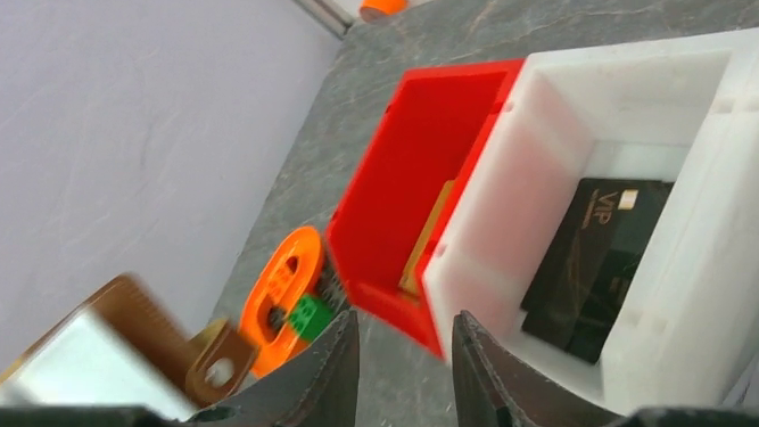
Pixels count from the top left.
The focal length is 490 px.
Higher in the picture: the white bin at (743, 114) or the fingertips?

In the picture, the white bin at (743, 114) appears higher than the fingertips.

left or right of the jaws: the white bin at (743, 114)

The white bin at (743, 114)? right.

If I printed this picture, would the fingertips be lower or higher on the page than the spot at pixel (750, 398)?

The fingertips are higher in the picture.

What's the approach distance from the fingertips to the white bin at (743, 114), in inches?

Roughly 3 inches.

